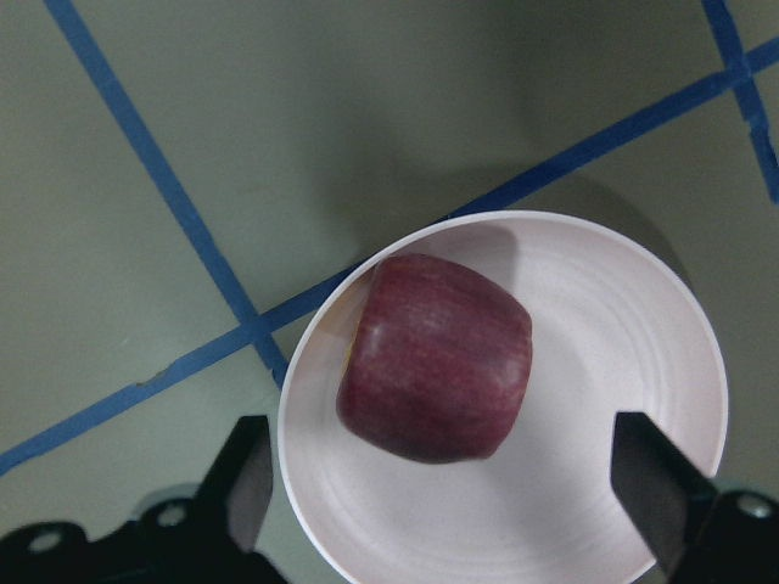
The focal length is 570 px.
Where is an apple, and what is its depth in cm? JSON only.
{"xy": [435, 360], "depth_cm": 18.7}
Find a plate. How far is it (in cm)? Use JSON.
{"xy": [607, 365], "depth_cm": 26.4}
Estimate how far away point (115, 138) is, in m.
0.237
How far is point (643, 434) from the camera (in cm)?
12.8
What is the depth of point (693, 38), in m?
0.235
